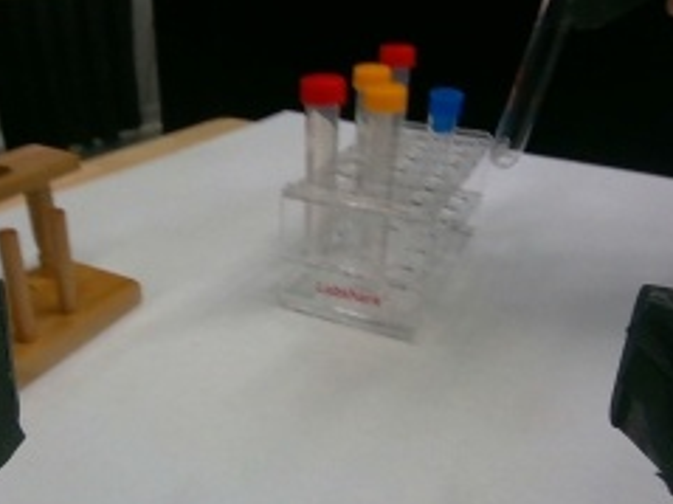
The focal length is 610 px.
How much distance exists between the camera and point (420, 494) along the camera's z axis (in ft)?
0.773

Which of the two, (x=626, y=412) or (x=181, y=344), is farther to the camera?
(x=181, y=344)

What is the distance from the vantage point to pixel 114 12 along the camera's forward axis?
241.2 cm

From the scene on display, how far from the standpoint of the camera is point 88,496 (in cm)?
21.7

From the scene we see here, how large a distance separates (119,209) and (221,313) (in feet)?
0.587

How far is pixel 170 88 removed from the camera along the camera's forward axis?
1.579 m

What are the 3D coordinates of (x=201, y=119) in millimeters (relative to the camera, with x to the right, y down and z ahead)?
(-353, -343, 1565)

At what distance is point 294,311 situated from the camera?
350 mm

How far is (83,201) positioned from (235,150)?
18.1 centimetres

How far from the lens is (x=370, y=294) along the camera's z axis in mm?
328

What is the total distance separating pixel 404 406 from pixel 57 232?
18.4cm

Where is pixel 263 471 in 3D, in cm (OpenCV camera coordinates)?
(-2.9, 8.8, 23.8)

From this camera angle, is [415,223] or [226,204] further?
[226,204]

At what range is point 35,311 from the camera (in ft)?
0.991

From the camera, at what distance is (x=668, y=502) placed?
0.801 ft

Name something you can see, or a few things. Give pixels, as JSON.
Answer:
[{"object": "clear plastic rack", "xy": [381, 246]}]

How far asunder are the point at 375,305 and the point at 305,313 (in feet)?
0.141

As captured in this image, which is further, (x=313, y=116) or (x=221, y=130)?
(x=221, y=130)
